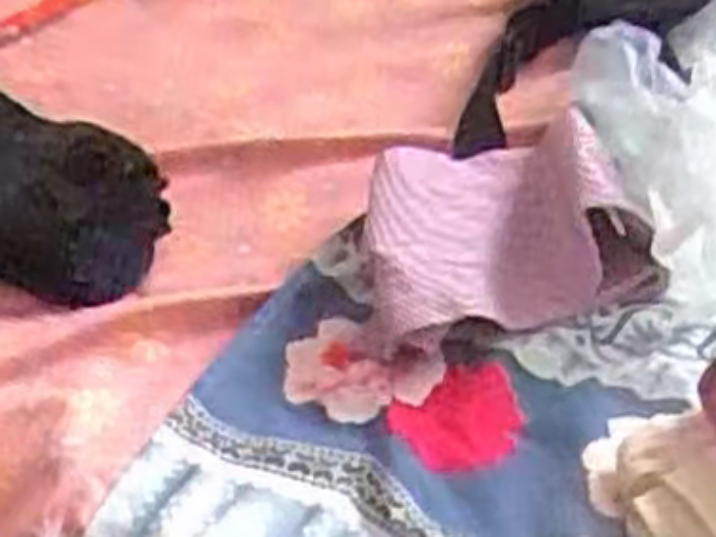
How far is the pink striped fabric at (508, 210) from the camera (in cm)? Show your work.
Opposite edges: (371, 286), (650, 223)
Physical span ≈ 15.9 cm
Apparent span = √((650 − 371)² + (286 − 223)²) = 286 px
Focal length ≈ 1390 px
Depth = focal length × physical span ÷ apparent span = 1390 × 15.9 ÷ 286 = 77.3 cm
